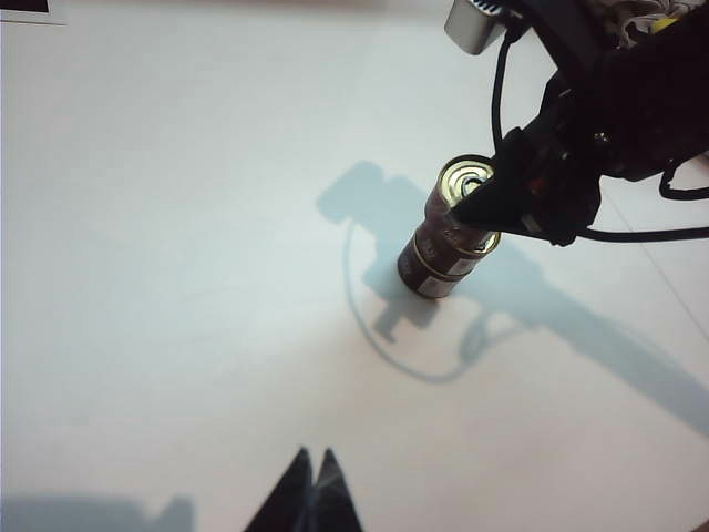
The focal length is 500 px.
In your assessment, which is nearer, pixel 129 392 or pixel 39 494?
pixel 39 494

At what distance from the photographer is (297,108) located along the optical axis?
0.48 metres

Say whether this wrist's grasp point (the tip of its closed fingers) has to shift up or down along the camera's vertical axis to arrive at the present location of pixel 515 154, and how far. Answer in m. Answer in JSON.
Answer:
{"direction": "up", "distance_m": 0.091}

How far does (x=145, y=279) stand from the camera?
33.7 cm

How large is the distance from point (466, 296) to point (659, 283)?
0.23 metres

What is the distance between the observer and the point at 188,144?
0.41 metres

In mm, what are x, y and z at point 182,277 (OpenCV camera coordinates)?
(-125, 7, 346)

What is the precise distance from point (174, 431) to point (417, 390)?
0.16 meters

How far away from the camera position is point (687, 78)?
0.21 meters

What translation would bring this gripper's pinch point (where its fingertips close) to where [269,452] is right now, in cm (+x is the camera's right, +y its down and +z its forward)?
(-4.8, 7.4, 21.0)

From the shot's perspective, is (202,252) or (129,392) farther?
(202,252)

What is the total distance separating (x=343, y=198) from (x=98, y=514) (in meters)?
0.28

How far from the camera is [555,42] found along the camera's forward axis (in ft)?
0.77

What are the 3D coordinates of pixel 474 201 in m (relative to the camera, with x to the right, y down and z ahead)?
(0.066, -0.040, 0.299)

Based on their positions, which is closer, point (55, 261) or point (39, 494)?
point (39, 494)

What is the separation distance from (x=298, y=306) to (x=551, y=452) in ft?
0.70

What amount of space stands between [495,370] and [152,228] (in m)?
0.28

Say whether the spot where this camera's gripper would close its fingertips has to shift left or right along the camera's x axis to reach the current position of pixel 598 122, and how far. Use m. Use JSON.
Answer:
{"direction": "right", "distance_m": 0.118}

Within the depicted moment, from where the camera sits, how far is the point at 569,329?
0.44 metres

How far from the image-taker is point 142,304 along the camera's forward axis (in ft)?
1.07

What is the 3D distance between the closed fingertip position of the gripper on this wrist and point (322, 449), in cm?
23.4

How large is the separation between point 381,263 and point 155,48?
284 millimetres

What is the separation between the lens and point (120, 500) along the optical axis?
268 mm

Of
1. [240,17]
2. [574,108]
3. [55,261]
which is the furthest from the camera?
[240,17]

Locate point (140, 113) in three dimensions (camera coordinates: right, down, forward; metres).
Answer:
(-0.182, -0.125, 0.410)

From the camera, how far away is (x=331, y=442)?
0.32 metres

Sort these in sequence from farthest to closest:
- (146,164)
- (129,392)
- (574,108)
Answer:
(146,164) → (129,392) → (574,108)
